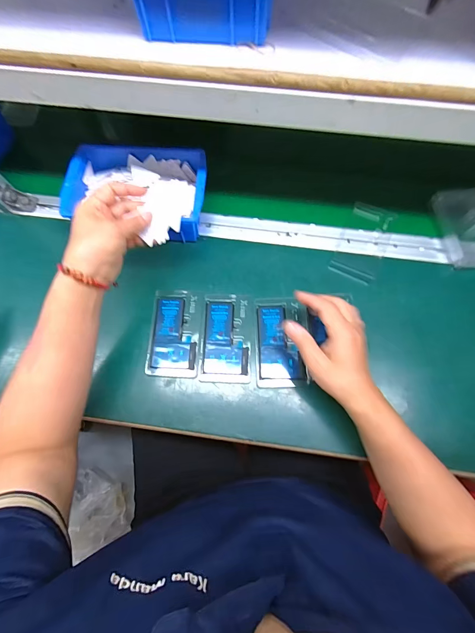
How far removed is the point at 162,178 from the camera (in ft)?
1.58

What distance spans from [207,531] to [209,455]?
21.1cm

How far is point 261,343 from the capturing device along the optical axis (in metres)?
0.44

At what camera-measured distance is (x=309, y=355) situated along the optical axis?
13.74 inches

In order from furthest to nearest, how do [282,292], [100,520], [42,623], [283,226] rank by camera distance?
[100,520], [283,226], [282,292], [42,623]

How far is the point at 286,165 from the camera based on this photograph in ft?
2.98

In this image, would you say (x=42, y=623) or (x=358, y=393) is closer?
(x=42, y=623)

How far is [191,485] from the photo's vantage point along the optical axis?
48.7 centimetres

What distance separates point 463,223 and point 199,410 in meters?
0.50

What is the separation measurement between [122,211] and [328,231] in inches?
12.24

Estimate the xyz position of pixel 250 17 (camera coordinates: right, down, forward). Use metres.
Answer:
(0.011, -0.267, 0.277)

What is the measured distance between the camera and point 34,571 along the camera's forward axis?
22.0 centimetres

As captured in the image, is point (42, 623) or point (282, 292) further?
point (282, 292)

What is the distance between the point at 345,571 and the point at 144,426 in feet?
0.91

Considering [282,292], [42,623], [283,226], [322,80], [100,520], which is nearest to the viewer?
[42,623]

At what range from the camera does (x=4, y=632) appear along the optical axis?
17.2 cm

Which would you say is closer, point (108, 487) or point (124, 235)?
point (124, 235)

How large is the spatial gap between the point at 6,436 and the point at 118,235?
0.23 meters

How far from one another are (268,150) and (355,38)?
0.58 meters

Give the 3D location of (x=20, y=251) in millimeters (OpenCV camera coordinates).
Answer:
(-368, -110, 525)

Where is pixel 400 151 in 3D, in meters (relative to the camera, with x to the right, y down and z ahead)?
(0.384, -0.388, 0.728)

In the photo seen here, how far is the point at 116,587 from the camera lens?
21.8 centimetres

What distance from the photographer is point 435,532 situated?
1.027 feet
